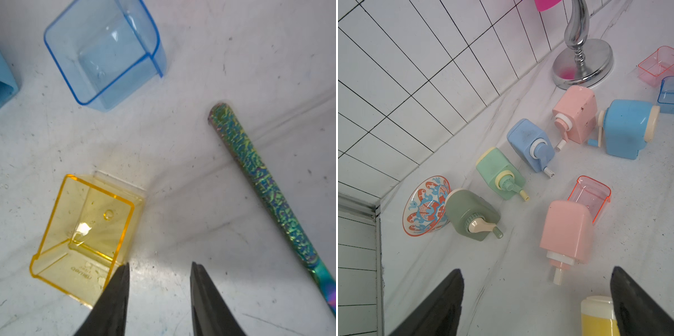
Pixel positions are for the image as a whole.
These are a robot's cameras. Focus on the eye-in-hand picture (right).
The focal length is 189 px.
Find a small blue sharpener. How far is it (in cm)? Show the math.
Location: (526, 142)
Edge pixels: (523, 160), (547, 136)
Size in pixels = sqrt((547 - 523)**2 + (160 - 136)**2) = 34 px
Physical size ~ 5.7 cm
Depth = focal length * physical size / size in pixels = 189 * 5.7 / 34 = 31.7 cm
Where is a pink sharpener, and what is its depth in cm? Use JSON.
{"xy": [568, 230], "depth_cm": 22.6}
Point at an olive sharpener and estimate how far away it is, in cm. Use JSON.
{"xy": [471, 216], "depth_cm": 29.8}
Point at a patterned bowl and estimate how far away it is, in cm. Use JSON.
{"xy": [425, 206], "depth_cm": 42.1}
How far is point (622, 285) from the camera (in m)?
0.080
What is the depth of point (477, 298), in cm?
30.7
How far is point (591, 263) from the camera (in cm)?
26.9
